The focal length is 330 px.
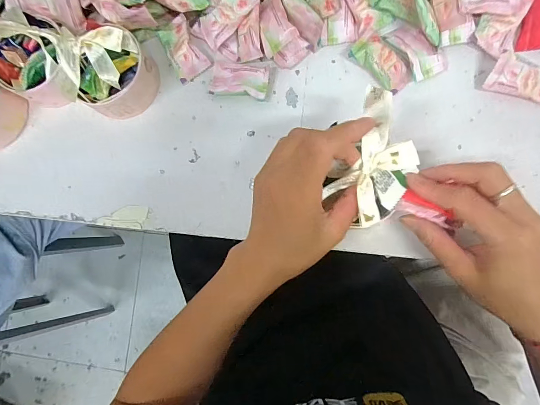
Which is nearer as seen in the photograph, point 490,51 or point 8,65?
point 490,51

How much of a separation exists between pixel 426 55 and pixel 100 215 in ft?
1.205

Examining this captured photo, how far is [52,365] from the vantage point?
1160mm

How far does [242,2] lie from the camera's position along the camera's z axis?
31.9 centimetres

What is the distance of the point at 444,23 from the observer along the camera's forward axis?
0.307m

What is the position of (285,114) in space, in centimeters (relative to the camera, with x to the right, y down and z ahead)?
(1.5, -9.0, 33.5)

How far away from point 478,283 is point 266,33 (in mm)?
288

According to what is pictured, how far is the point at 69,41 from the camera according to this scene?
0.299 m

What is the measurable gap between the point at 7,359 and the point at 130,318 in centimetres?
51.4

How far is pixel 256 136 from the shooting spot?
0.337 metres

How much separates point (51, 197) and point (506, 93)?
0.479 metres

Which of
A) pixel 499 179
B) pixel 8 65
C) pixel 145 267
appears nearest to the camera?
pixel 499 179

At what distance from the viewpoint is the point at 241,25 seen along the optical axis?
32.6 centimetres

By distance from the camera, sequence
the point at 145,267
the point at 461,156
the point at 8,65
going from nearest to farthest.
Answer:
the point at 461,156
the point at 8,65
the point at 145,267

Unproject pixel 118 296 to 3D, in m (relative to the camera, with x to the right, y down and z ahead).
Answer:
(-0.536, 0.333, 1.151)

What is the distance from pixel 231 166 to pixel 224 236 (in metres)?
0.072

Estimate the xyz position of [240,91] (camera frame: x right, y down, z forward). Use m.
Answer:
(-0.030, -0.114, 0.336)

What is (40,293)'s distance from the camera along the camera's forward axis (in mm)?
1200

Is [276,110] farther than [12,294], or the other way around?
[12,294]

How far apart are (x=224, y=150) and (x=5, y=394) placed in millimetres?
1440

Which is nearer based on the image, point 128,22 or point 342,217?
point 342,217

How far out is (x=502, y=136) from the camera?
307mm

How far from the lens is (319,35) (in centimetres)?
32.3
